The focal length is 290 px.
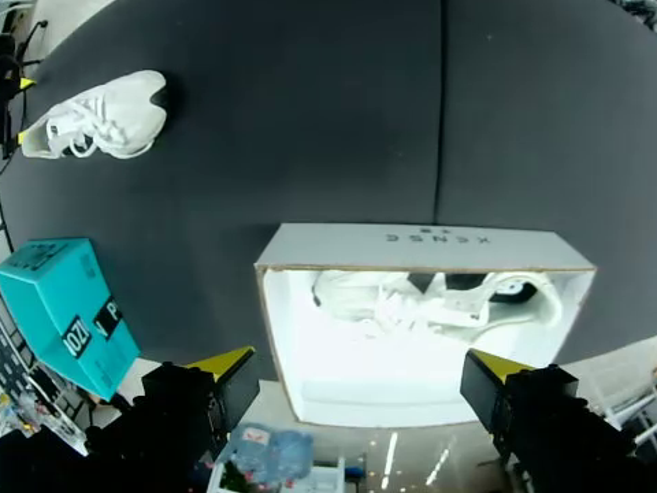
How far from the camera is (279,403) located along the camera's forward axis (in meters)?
1.840

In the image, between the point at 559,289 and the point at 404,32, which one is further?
the point at 559,289

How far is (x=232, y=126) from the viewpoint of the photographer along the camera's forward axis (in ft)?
1.016

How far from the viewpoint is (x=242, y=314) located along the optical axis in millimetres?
430

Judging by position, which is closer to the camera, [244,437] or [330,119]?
[330,119]

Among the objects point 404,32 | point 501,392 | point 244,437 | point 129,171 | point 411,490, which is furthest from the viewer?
point 411,490

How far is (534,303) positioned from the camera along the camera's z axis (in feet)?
0.862

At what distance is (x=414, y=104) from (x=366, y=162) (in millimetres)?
85

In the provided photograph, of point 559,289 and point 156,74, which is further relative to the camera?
point 559,289

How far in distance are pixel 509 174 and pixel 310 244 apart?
0.251 metres

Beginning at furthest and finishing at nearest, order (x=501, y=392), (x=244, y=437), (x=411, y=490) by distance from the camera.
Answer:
(x=411, y=490) → (x=244, y=437) → (x=501, y=392)

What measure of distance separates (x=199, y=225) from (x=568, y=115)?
20.19 inches

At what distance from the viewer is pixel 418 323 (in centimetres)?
29.7

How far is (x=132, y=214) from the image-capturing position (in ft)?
1.242

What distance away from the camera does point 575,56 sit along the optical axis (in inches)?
8.00

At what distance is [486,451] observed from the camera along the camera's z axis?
206.0cm

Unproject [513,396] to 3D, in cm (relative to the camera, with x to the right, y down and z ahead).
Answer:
(5.7, 4.8, 6.8)

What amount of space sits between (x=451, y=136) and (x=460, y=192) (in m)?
0.068

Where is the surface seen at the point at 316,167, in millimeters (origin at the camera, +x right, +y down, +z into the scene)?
(-14, -89, 321)

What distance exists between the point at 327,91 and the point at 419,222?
187 millimetres

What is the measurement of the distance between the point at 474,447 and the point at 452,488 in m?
1.392

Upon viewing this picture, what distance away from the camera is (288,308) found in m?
0.369

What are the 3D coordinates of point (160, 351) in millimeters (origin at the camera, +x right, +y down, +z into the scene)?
(-365, 219, 516)
